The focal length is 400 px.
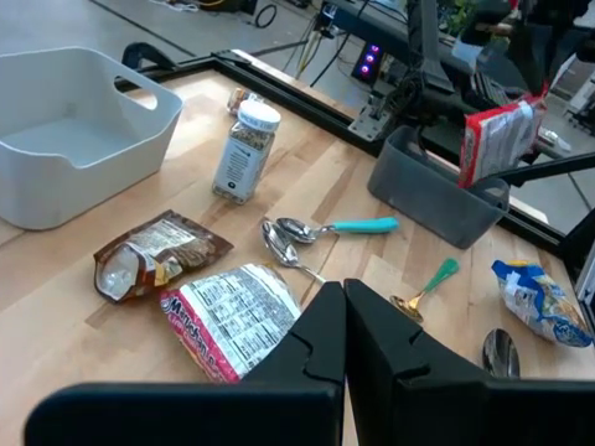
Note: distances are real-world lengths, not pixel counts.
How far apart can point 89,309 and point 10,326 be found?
48 mm

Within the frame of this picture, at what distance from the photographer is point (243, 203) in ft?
1.532

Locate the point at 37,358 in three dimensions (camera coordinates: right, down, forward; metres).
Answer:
(-0.167, 0.087, 0.257)

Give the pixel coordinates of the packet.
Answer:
(502, 134)

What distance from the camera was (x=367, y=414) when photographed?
0.252ft

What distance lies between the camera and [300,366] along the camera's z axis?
62 mm

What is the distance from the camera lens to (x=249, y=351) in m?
0.258

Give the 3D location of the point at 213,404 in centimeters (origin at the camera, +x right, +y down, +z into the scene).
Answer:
(-0.7, 1.6, 3.6)

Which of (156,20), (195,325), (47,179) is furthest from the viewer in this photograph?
(156,20)

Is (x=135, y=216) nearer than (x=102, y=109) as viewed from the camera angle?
Yes

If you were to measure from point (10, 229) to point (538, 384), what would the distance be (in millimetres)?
382

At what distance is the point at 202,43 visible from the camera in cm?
344.0

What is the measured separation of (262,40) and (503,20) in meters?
4.150

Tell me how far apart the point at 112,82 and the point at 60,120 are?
0.241 feet

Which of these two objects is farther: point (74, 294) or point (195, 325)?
point (74, 294)

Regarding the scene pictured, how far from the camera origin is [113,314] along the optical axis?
300 millimetres

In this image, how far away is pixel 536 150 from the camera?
105.2 centimetres

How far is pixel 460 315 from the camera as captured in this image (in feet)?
1.506
